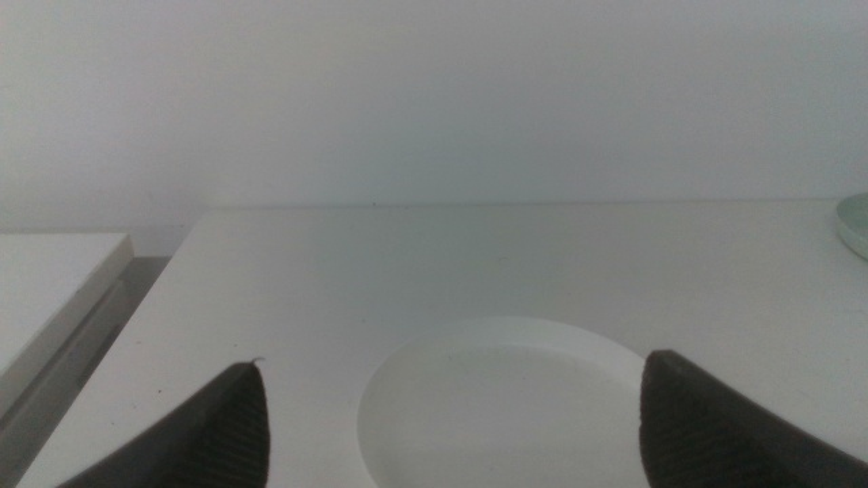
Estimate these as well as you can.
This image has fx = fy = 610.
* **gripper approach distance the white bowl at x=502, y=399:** 8.8 in
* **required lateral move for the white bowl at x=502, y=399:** right
